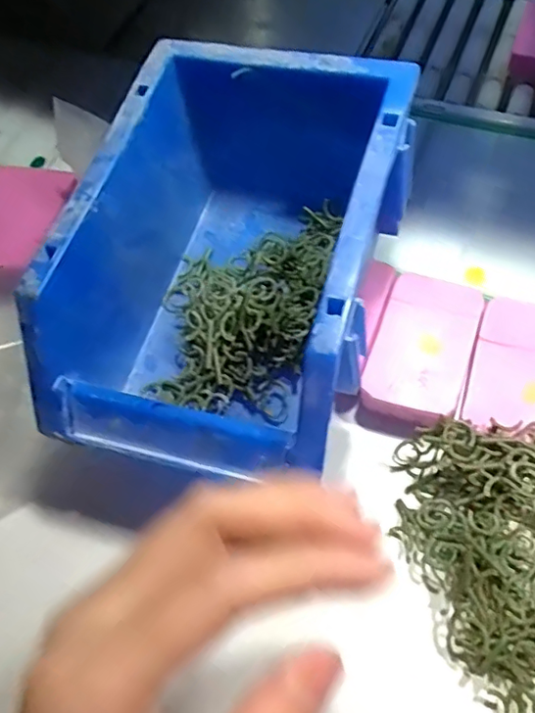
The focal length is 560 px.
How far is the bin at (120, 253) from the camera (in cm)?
24.5
